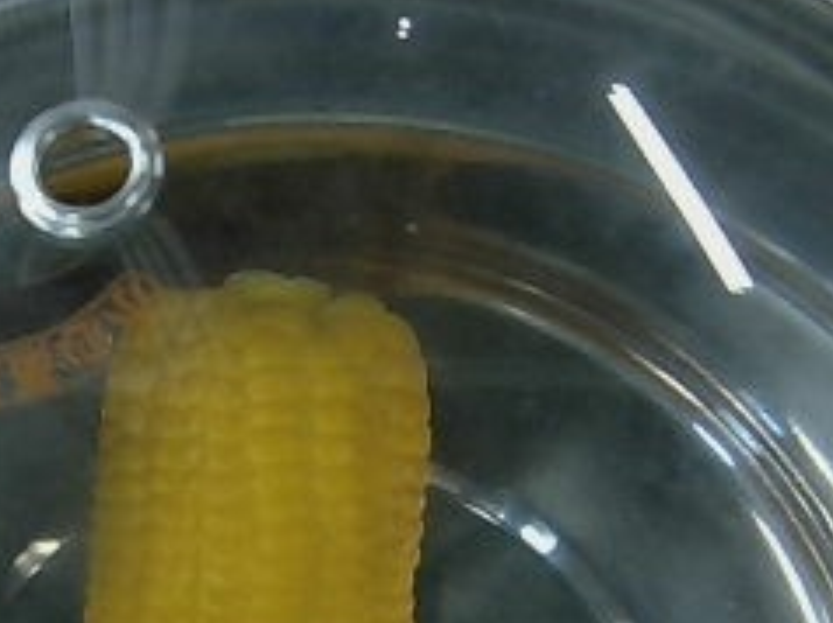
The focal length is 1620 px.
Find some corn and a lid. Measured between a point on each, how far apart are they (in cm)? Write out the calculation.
Corn: at (264, 439), depth ~ 22.5 cm
Lid: at (754, 432), depth ~ 24.4 cm
Offset across the image ~ 7.5 cm
Depth offset = 24.4 - 22.5 = 1.9 cm
Distance = sqrt(offset across the image**2 + depth offset**2) = sqrt(7.5**2 + 1.9**2) = 7.7 cm
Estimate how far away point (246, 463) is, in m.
0.226
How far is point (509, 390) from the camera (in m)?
0.262
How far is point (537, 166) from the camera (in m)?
0.215
